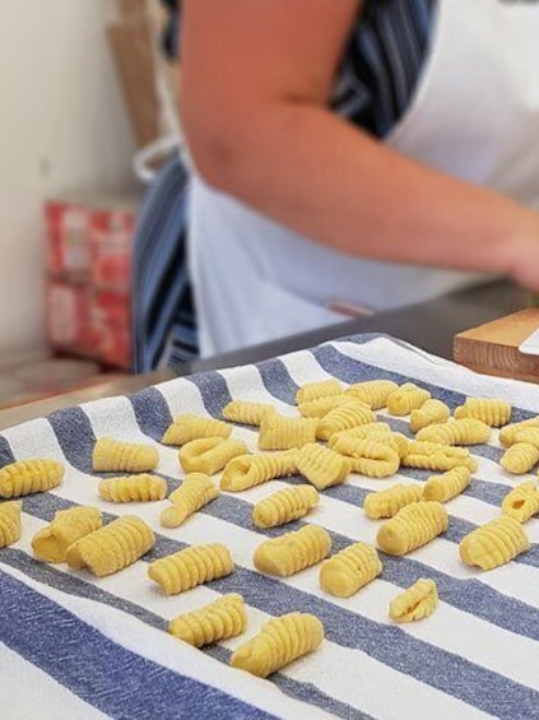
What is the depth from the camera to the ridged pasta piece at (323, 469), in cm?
66.9
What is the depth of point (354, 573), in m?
0.553
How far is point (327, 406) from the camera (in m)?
0.761
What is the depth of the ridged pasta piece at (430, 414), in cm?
75.4
